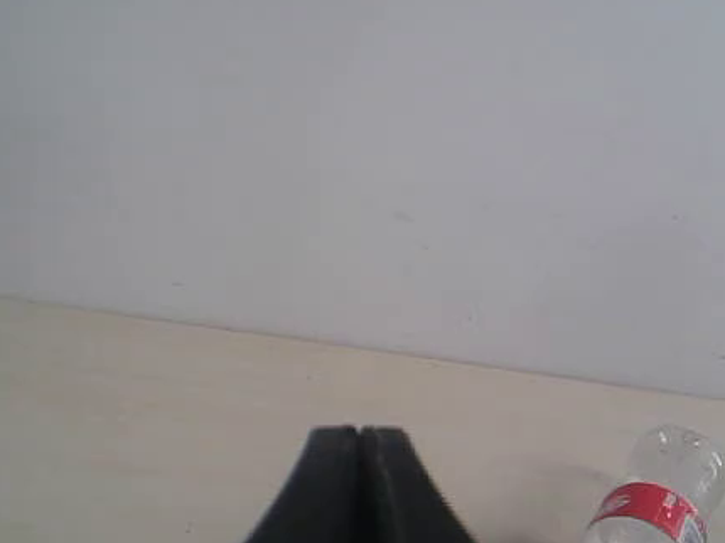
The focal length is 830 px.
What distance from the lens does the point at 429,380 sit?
2.267 ft

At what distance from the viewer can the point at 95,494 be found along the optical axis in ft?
1.556

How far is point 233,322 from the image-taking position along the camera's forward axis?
695 mm

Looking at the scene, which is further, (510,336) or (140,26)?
(510,336)

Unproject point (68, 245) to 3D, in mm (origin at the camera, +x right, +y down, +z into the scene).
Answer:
(-232, -21, 655)

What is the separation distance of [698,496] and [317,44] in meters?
0.381

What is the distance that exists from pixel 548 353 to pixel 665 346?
101 millimetres

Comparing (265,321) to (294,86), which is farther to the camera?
(265,321)

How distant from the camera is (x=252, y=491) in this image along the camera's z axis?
19.80 inches

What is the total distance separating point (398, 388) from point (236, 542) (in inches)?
9.25

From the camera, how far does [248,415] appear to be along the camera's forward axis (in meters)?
0.583

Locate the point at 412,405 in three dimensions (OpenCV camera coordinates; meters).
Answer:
(0.039, 0.104, 0.644)

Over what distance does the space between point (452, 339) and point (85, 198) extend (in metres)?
0.322

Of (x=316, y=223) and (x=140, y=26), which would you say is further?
(x=316, y=223)

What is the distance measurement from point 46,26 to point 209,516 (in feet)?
1.153

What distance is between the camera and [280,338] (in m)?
0.705

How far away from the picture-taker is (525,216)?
0.664 m

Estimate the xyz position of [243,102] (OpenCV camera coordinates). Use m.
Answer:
(-0.087, -0.124, 0.608)

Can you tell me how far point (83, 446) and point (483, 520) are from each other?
25.2 cm

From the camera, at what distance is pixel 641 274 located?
69.4 cm

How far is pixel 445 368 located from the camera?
71.8 cm
